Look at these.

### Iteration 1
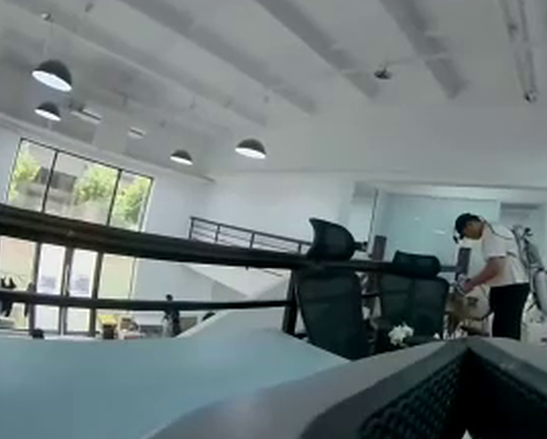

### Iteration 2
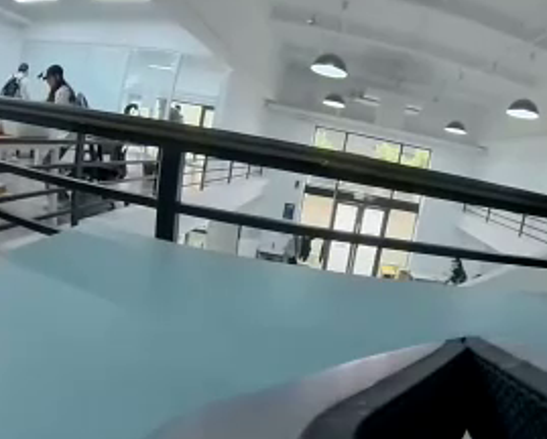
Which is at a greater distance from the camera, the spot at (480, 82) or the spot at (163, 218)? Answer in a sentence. Between the spot at (480, 82) and the spot at (163, 218), the object deeper in the scene is the spot at (480, 82).
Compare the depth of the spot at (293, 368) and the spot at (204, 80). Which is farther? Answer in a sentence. Of the spot at (293, 368) and the spot at (204, 80), the camera is farther from the spot at (204, 80).
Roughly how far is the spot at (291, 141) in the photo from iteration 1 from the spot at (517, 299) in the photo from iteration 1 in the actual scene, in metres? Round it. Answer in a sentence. The straight-line distance between the spot at (291, 141) in the photo from iteration 1 and the spot at (517, 299) in the photo from iteration 1 is 5.4 m.
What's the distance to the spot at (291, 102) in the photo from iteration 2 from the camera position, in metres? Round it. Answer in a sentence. The camera is separated from the spot at (291, 102) in the photo from iteration 2 by 7.0 m.
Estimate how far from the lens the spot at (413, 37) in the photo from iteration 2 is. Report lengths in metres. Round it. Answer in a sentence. The estimated depth of the spot at (413, 37) in the photo from iteration 2 from the camera is 4.6 m.
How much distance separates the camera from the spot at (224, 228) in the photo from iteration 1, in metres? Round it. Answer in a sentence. The spot at (224, 228) in the photo from iteration 1 has a depth from the camera of 7.5 m.
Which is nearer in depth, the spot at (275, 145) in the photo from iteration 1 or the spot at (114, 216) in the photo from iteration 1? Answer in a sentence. In the depth comparison of the spot at (275, 145) in the photo from iteration 1 and the spot at (114, 216) in the photo from iteration 1, the closer one is the spot at (275, 145) in the photo from iteration 1.
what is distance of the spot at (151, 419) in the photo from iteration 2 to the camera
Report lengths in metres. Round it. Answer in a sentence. The distance from the camera to the spot at (151, 419) in the photo from iteration 2 is 0.3 m.
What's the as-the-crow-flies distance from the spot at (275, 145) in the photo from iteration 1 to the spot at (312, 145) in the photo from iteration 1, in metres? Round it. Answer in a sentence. distance from the spot at (275, 145) in the photo from iteration 1 to the spot at (312, 145) in the photo from iteration 1 is roughly 1.1 m
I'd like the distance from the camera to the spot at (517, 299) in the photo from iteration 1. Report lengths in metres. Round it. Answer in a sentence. The spot at (517, 299) in the photo from iteration 1 has a depth from the camera of 2.0 m.
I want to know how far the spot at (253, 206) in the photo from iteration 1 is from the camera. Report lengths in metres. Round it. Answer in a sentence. Along the camera's viewing axis, the spot at (253, 206) in the photo from iteration 1 is 7.1 m out.
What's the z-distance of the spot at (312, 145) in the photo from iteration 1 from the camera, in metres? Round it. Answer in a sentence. The spot at (312, 145) in the photo from iteration 1 sits 6.1 m from the camera.
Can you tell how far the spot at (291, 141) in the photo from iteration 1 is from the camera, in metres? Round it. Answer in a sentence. The distance from the camera to the spot at (291, 141) in the photo from iteration 1 comes out to 6.5 m.
